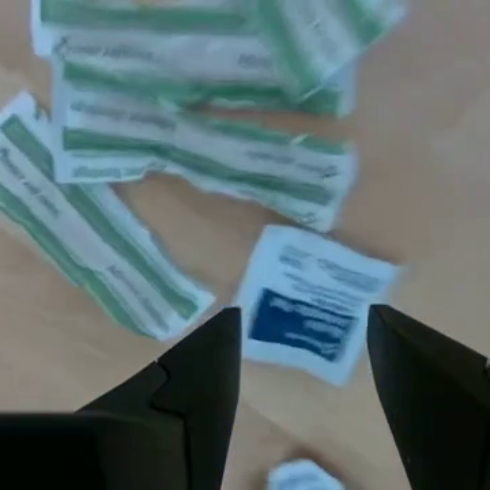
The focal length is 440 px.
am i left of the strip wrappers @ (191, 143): no
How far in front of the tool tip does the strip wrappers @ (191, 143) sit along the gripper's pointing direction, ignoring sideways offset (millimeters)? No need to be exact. 38 mm
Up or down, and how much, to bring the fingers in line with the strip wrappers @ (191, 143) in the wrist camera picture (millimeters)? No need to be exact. up 39 mm
